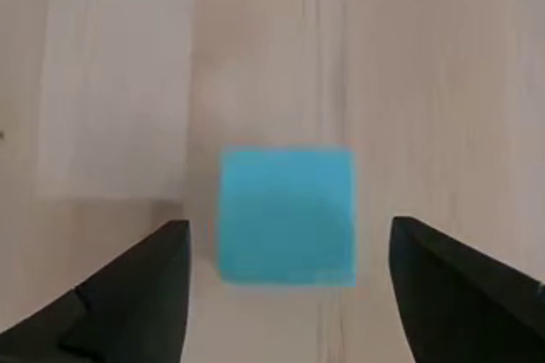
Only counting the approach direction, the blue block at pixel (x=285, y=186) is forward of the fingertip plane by 1.4cm.
